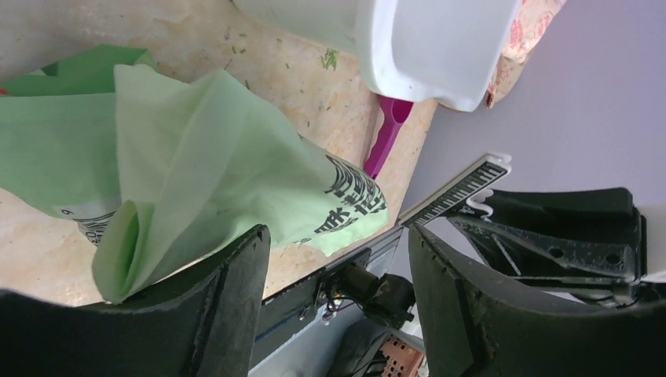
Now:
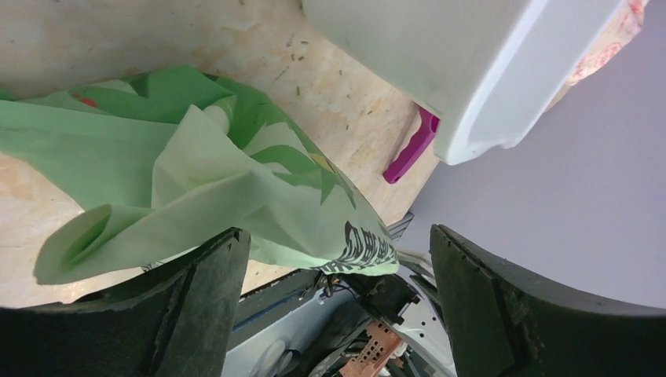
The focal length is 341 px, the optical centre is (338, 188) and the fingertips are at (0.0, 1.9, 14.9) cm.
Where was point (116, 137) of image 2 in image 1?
[58, 116]
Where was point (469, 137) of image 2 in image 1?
[395, 62]
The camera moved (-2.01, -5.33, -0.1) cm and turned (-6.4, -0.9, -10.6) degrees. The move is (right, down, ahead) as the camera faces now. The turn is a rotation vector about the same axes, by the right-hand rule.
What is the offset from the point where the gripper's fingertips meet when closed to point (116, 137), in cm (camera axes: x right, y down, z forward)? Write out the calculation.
Match in image 1: (58, 116)
Lens distortion: small
Corrected for the turn = (58, 116) rotated by (6.4, 0.9, 10.6) degrees = (78, 25)
Parallax in y = 25 − 137 = -112 px
Pixels from centre = 25 − 188 = -163 px
Depth = (focal length × move down − pixels from centre × move ahead) / parallax = (341 × (-5.33) − (-163) × (-0.1)) / (-112) = (-1817.53 − 16.3) / (-112) = -1833.83 / (-112) = 16.4 cm
Right of the camera = (x − centre x) × depth / focal length = (116 − 338) × 16.4 / 341 = -10.7 cm
Down from the camera = (y − centre y) × depth / focal length = (137 − 188) × 16.4 / 341 = -2.5 cm
From the fingertips = (right, down, depth) − fingertips = (-10.7, -2.5, 16.4) − (0.0, 1.9, 14.9) = (-10.7, -4.4, 1.5) cm
If I closed now, would that point be between the fingertips? no
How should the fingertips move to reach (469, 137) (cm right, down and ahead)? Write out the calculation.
Match in image 1: (395, 62)
Lens distortion: small
Corrected for the turn = (395, 62) rotated by (6.4, 0.9, 10.6) degrees = (430, 30)
Parallax in y = 30 − 137 = -107 px
Pixels from centre = 30 − 188 = -158 px
Depth = (focal length × move down − pixels from centre × move ahead) / parallax = (341 × (-5.33) − (-158) × (-0.1)) / (-107) = (-1817.53 − 15.8) / (-107) = -1833.33 / (-107) = 17.1 cm
Right of the camera = (x − centre x) × depth / focal length = (469 − 338) × 17.1 / 341 = 6.6 cm
Down from the camera = (y − centre y) × depth / focal length = (137 − 188) × 17.1 / 341 = -2.6 cm
From the fingertips = (right, down, depth) − fingertips = (6.6, -2.6, 17.1) − (0.0, 1.9, 14.9) = (6.6, -4.5, 2.2) cm
If I closed now, would that point be between the fingertips? no
